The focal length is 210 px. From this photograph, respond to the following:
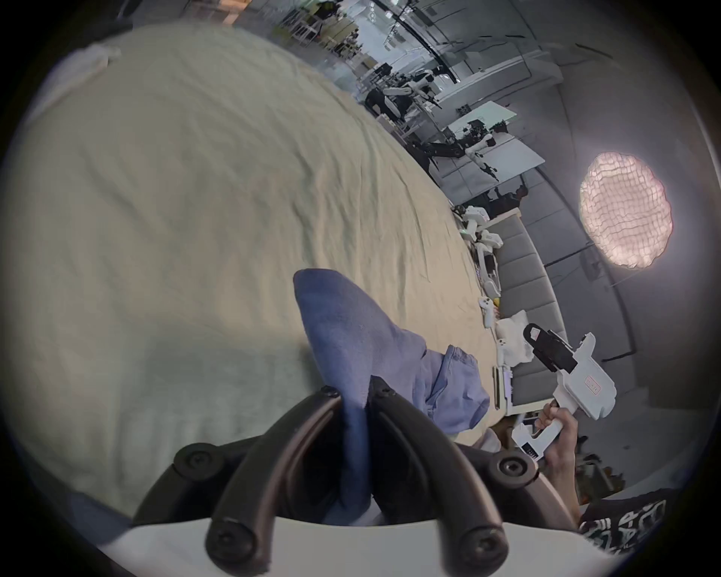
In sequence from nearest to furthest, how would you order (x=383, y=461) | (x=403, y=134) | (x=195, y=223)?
(x=383, y=461), (x=195, y=223), (x=403, y=134)

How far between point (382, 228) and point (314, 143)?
195 millimetres

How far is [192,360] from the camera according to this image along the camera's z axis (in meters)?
0.111

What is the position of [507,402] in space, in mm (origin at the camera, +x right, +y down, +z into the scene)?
(655, 506, 717)

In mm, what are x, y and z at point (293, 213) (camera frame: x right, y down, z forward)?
(-77, -86, 224)

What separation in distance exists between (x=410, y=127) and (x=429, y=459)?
4509mm

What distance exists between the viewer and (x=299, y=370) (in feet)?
0.559

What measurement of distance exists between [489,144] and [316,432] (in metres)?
2.963

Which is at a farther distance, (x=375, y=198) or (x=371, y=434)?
(x=375, y=198)

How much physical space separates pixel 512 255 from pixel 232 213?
1.366 metres

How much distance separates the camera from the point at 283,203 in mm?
217

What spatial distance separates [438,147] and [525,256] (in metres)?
2.030

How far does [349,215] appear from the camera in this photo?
304mm

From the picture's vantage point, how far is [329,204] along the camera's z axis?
277 mm

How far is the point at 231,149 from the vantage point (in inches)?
7.11

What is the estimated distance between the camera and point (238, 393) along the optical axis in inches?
5.01

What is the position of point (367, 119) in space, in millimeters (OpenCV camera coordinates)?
(22, -624, 621)

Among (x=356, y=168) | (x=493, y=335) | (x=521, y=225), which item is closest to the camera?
(x=356, y=168)

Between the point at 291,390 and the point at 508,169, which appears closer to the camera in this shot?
the point at 291,390

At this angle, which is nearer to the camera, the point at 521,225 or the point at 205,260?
the point at 205,260

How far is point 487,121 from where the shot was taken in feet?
7.957

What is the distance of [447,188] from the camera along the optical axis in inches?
117.30

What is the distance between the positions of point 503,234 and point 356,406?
1452 millimetres
